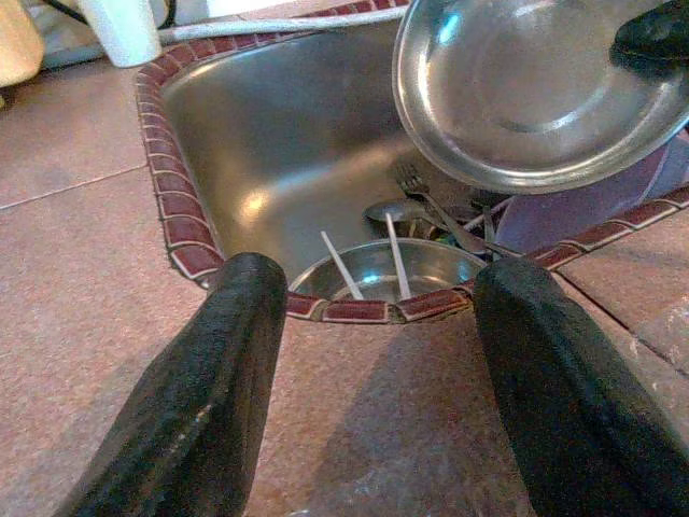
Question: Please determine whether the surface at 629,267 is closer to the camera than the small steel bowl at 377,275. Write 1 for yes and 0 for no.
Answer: 1

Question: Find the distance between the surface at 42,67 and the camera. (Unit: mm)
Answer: 322 mm

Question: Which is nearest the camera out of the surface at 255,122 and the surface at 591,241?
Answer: the surface at 591,241

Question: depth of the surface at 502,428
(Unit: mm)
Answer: 93 mm

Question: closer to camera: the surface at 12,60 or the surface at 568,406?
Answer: the surface at 568,406

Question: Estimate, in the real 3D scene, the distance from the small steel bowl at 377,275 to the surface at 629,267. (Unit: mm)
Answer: 204 mm

